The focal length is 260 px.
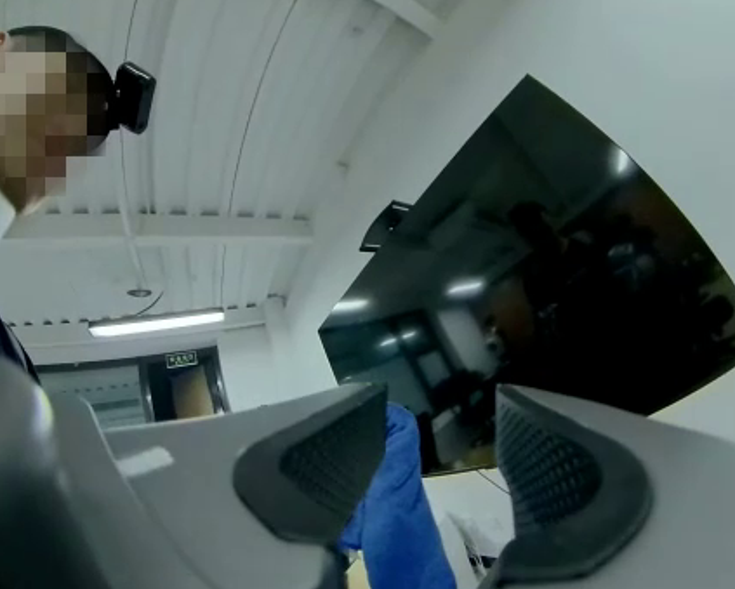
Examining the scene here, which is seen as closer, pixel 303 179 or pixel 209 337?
pixel 303 179

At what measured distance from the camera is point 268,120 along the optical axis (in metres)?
1.43

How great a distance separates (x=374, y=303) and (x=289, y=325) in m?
2.58

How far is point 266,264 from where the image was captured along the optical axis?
275.3 centimetres

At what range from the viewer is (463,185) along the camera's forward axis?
0.56m

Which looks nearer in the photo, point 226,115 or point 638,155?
point 638,155

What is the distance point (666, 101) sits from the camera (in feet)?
1.06

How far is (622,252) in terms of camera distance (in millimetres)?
303

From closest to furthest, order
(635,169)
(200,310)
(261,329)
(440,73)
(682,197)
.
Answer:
(635,169) → (682,197) → (440,73) → (200,310) → (261,329)

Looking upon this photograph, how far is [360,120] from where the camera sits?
1.61 metres

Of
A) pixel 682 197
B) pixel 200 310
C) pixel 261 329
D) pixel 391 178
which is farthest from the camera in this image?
pixel 261 329

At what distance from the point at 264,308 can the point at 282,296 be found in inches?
10.19

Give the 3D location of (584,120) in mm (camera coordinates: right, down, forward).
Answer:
(384, -323, 310)

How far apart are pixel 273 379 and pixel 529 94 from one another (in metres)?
3.50

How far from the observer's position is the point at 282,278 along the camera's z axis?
3083 mm

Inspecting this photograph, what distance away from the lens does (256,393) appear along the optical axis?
3065mm

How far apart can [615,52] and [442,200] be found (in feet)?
2.84

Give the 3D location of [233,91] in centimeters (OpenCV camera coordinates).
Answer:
(-80.7, -105.8, 119.9)

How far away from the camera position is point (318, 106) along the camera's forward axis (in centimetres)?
143.9

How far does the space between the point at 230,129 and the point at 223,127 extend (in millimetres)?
43

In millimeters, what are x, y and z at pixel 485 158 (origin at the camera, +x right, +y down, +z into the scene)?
(255, -308, 502)

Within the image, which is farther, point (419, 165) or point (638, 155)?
point (419, 165)

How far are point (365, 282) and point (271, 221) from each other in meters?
1.59
